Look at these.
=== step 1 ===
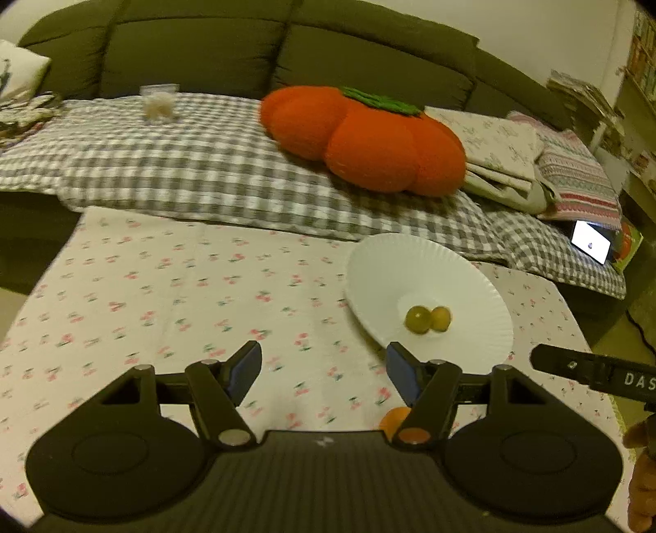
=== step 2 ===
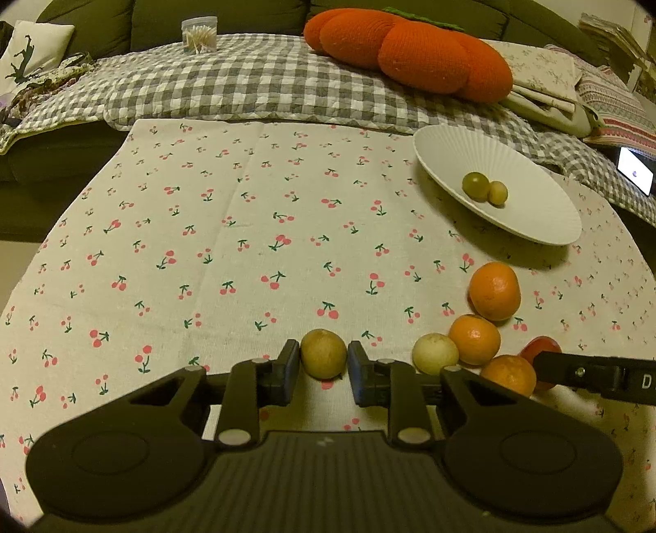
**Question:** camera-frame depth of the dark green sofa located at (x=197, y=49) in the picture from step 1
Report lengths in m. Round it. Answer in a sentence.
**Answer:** That's 0.64m.

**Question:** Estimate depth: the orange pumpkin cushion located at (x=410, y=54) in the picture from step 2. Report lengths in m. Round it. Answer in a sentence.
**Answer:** The orange pumpkin cushion located at (x=410, y=54) in the picture from step 2 sits about 0.31m away.

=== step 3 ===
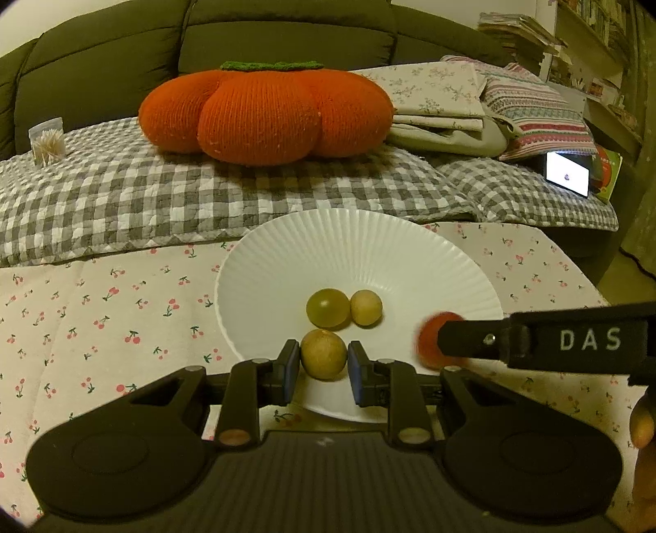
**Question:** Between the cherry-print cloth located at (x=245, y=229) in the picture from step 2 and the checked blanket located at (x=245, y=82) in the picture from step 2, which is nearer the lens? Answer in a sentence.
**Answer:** It looks like the cherry-print cloth is nearer.

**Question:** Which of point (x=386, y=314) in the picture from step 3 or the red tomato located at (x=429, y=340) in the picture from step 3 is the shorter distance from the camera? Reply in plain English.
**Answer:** Going with the red tomato located at (x=429, y=340) in the picture from step 3.

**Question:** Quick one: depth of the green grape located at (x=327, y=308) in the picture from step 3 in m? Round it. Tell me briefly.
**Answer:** Approximately 0.22m.

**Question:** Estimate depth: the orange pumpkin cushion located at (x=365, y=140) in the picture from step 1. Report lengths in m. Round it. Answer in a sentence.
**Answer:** I'd say 0.37m.

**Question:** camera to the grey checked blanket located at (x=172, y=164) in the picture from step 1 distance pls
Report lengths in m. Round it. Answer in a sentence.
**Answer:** The depth is 0.36m.

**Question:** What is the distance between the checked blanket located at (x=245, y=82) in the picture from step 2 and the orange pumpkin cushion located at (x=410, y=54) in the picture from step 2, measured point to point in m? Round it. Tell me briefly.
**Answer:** About 0.22m, straight-line.

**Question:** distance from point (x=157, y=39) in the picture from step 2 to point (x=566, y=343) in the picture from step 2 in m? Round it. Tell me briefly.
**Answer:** About 1.13m.

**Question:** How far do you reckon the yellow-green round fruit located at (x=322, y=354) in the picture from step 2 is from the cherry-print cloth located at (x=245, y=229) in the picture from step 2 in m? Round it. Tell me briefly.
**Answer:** ~0.13m

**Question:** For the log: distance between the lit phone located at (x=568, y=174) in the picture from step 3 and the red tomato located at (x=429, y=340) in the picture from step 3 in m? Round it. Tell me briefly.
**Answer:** approx 0.63m

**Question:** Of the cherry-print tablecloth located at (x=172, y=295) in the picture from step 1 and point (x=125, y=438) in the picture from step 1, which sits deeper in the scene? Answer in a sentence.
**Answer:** It would be the cherry-print tablecloth located at (x=172, y=295) in the picture from step 1.

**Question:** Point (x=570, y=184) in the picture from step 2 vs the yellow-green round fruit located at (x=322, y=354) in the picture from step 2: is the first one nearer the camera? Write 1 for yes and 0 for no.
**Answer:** 0

